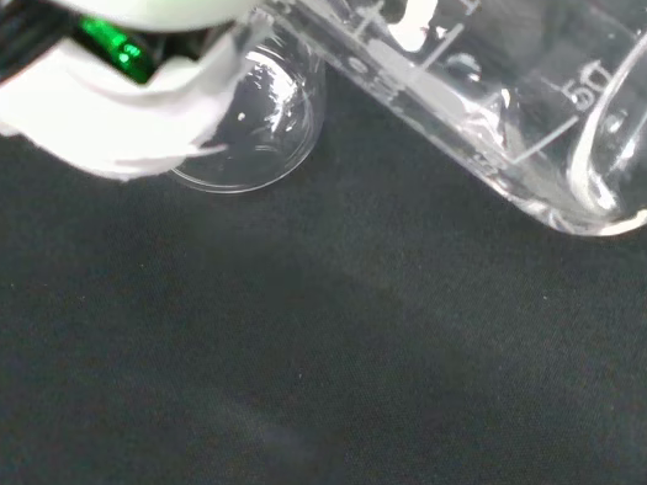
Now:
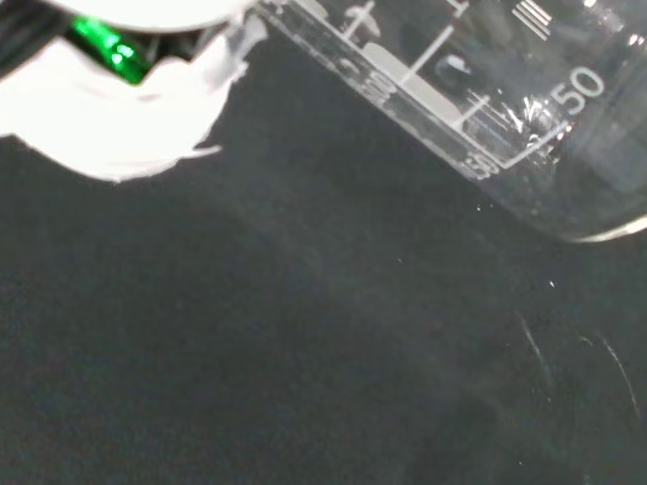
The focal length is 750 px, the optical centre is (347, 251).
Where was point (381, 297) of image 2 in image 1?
[520, 350]
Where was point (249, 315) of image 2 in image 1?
[370, 389]
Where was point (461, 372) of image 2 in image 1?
[643, 428]
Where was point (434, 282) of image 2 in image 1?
[584, 325]
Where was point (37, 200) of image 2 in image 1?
[150, 303]
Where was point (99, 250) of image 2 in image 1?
[210, 342]
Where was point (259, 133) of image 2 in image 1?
[356, 203]
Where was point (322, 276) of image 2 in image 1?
[446, 336]
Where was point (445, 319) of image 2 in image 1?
[608, 366]
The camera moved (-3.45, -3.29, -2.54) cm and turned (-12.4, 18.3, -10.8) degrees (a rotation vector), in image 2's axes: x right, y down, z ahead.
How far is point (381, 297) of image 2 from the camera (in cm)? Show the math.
Same point in image 1: (520, 350)
Lens distortion: small
With the camera's turn undone = (520, 350) rotated by (12.4, -18.3, 10.8) degrees = (272, 194)
Disparity in x = 272 - 381 = -109 px
Pixels from centre = 272 - 347 = -75 px
Depth = (focal length * move right - pixels from centre * move ahead) / disparity = (750 * (-3.45) - (-75) * (-2.54)) / (-109) = (-2587.5 - 190.5) / (-109) = -2778 / (-109) = 25.5 cm
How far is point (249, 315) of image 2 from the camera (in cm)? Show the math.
Same point in image 1: (370, 389)
Lens distortion: small
With the camera's turn undone = (370, 389) rotated by (12.4, -18.3, 10.8) degrees = (114, 206)
Disparity in x = 114 - 249 = -135 px
Pixels from centre = 114 - 347 = -233 px
Depth = (focal length * move right - pixels from centre * move ahead) / disparity = (750 * (-3.45) - (-233) * (-2.54)) / (-135) = (-2587.5 - 591.82) / (-135) = -3179.32 / (-135) = 23.6 cm
